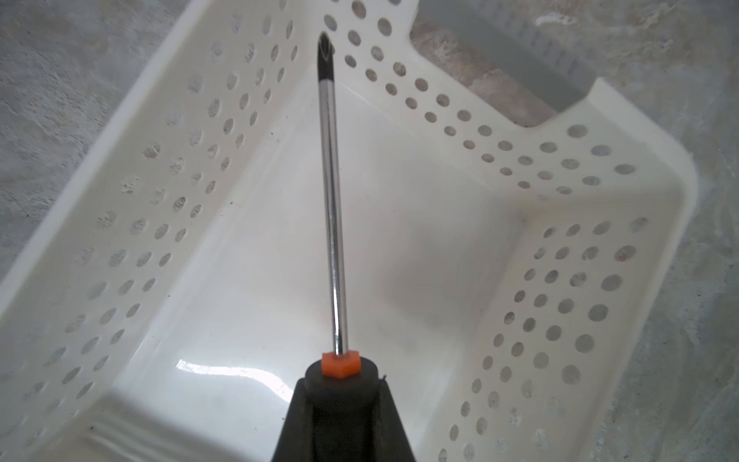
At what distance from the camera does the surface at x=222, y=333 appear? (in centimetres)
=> That's 17 centimetres.
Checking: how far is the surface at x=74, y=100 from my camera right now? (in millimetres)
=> The surface at x=74, y=100 sits about 174 millimetres away.
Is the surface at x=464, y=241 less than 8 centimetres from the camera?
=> no
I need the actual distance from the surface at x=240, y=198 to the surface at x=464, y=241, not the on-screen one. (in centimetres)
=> Estimated: 16 centimetres.
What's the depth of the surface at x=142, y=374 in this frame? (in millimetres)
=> The surface at x=142, y=374 sits about 160 millimetres away.
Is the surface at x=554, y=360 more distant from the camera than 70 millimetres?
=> yes
